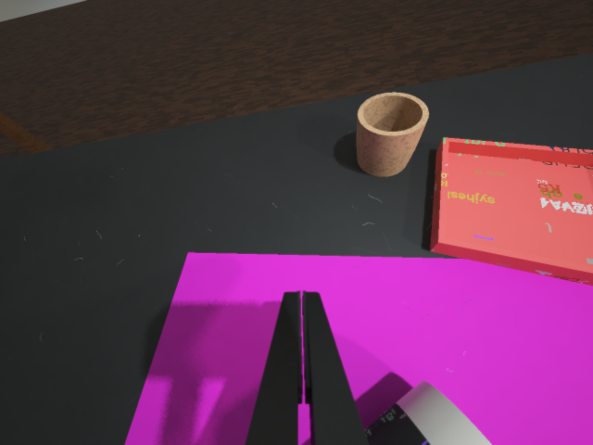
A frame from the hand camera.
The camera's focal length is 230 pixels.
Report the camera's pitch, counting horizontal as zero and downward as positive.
59 degrees
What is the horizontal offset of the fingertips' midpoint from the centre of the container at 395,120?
5.2 in
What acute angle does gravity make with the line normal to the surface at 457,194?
0 degrees
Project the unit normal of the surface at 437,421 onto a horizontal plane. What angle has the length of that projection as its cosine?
47 degrees
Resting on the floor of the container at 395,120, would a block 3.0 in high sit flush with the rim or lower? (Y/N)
N
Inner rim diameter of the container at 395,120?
1.5 in
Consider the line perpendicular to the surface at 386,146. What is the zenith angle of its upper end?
89 degrees
